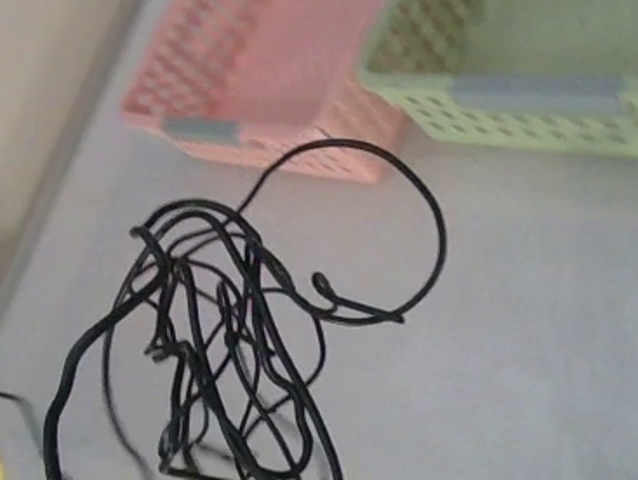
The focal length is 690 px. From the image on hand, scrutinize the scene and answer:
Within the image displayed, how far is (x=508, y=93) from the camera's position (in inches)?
12.88

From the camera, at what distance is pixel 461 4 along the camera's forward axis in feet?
1.466

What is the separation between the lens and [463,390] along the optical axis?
0.366m

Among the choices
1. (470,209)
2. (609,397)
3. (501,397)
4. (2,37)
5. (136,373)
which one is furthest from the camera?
(2,37)

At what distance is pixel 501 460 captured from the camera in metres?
0.340

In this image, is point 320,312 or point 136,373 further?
point 136,373

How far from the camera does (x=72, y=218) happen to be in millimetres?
654

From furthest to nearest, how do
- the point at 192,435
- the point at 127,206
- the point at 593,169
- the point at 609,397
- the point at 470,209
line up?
1. the point at 127,206
2. the point at 192,435
3. the point at 470,209
4. the point at 593,169
5. the point at 609,397

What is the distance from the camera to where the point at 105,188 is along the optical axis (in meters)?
0.643

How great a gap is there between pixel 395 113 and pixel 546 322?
16.5 cm

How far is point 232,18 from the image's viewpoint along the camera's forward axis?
58.3cm

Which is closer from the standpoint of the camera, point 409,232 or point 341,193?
point 409,232

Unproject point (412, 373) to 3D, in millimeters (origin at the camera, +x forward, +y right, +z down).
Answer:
(386, 52, 75)

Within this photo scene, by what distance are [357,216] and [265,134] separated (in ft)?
0.277

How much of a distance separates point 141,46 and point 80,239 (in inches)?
8.66

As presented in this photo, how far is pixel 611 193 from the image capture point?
14.56 inches

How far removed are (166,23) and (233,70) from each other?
0.075 metres

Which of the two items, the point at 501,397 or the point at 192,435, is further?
the point at 192,435

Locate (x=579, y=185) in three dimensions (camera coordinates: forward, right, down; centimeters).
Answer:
(38.1, 13.7, -2.8)

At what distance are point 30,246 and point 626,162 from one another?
561 mm

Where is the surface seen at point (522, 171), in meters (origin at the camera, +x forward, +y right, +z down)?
(0.404, 0.114, -0.038)

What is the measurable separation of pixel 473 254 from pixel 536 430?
4.11 inches

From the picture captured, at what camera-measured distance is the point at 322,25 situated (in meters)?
0.551
